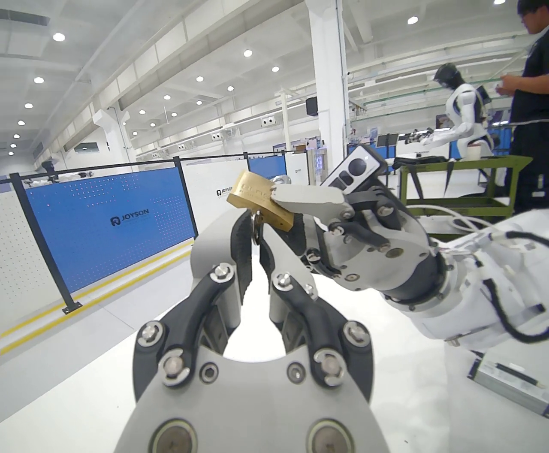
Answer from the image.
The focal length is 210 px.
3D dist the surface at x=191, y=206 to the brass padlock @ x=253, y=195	268.2 centimetres
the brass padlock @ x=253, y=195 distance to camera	13.0 centimetres
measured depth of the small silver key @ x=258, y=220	13.3 centimetres
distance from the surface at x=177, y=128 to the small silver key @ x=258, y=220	901.1 centimetres
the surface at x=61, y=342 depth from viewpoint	125.2 centimetres
